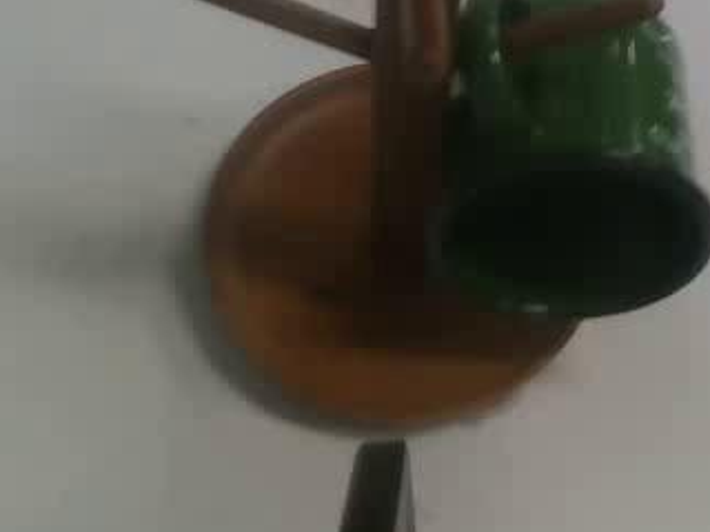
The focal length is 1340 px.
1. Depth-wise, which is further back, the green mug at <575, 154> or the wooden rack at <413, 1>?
The green mug
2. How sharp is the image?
The image is blurry and low in detail.
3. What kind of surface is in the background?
It is a plain, pale grey or whitish surface.
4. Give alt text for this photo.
A glossy green mug hangs from a peg on a brown wooden stand with a round base.
